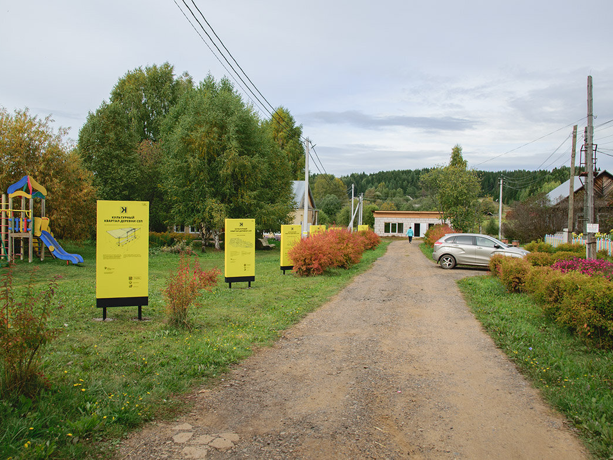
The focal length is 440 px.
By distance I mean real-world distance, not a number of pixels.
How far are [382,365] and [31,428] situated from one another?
4.04 meters

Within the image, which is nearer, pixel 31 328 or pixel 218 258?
pixel 31 328

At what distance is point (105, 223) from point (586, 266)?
35.3 feet

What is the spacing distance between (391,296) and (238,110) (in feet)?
72.5

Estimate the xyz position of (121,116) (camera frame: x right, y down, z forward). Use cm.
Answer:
(-1484, -908, 3476)

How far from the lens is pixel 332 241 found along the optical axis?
17942mm

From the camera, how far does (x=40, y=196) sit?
18.6 meters

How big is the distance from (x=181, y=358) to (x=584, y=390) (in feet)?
15.7

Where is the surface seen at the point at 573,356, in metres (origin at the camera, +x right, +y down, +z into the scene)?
(3.79, 1.80, 6.26)

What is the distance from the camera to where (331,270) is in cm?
1802

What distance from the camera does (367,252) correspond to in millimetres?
31544

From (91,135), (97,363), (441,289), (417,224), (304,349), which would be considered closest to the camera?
(97,363)

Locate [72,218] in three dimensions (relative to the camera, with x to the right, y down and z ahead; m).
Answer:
(-12.09, -0.60, 22.35)

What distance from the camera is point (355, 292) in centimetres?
1260

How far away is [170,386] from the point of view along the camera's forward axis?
4.79m

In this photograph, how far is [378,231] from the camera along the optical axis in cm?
6525

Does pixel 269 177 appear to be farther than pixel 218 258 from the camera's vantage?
Yes

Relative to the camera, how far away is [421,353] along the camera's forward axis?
650cm

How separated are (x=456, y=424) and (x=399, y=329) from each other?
3.86 metres

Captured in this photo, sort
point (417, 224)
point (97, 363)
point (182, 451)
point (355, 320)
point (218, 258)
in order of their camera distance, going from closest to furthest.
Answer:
point (182, 451) → point (97, 363) → point (355, 320) → point (218, 258) → point (417, 224)

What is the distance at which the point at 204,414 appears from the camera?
4254mm

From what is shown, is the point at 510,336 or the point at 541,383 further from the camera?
the point at 510,336

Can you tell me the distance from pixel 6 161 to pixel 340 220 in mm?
56894
